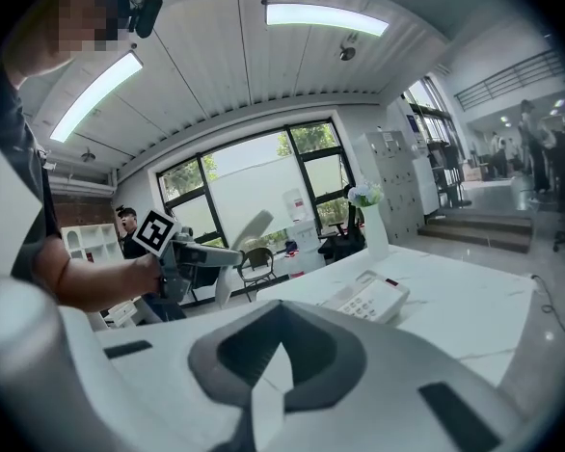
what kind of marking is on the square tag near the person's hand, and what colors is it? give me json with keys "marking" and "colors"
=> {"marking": "blocky square fiducial-style pattern", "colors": ["black", "white"]}
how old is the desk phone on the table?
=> can't tell its age from a photo.
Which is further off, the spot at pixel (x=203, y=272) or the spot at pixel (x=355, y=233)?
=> spot at pixel (x=355, y=233)
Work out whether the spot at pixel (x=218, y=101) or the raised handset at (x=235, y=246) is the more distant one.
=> spot at pixel (x=218, y=101)
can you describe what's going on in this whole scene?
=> it's a wide fisheye view of a bright indoor room with big dark-framed windows and long ceiling lights. someone on the left is working a gripper device over a white table, where a pale desk phone sits. there's another person in the background, along with chairs, shelves and lockers.
